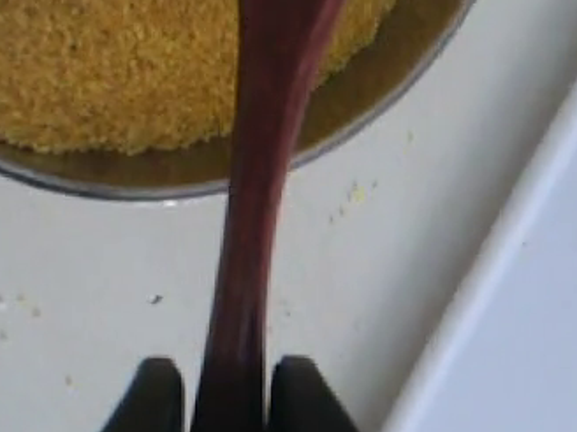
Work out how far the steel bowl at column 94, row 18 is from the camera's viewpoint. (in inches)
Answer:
About 6.6 in from the camera.
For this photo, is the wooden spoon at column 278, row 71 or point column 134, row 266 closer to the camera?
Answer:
I'd say the wooden spoon at column 278, row 71.
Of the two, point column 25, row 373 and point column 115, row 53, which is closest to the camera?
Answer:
Point column 115, row 53 is nearer.
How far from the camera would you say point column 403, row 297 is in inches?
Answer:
Somewhere near 10.8 in.
